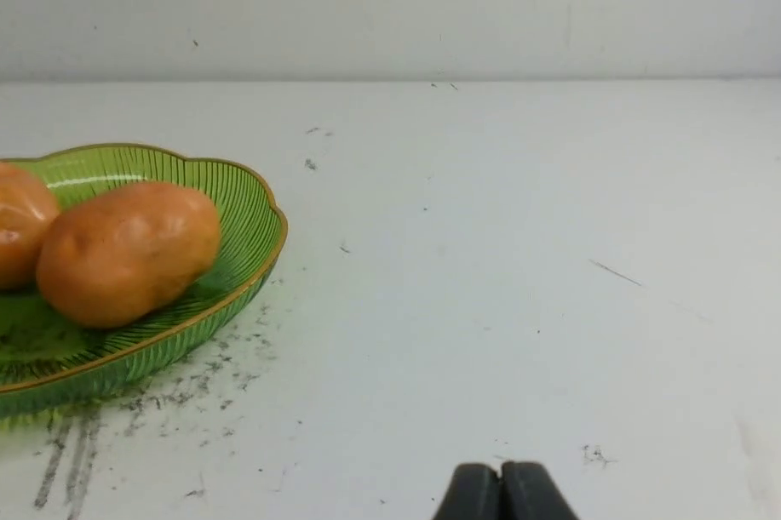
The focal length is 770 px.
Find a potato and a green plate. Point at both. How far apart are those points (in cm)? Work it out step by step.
Potato: at (130, 248), depth ≈ 37.1 cm
Green plate: at (9, 362), depth ≈ 37.4 cm
Gap in the image plane ≈ 8.1 cm
Depth gap = 37.4 − 37.1 = 0.3 cm
Straight-line distance = √(gap in the image plane² + depth gap²) = √(8.1² + 0.3²) = 8.1 cm
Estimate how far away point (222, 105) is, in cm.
66.8
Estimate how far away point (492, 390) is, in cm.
36.0
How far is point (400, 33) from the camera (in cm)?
68.9
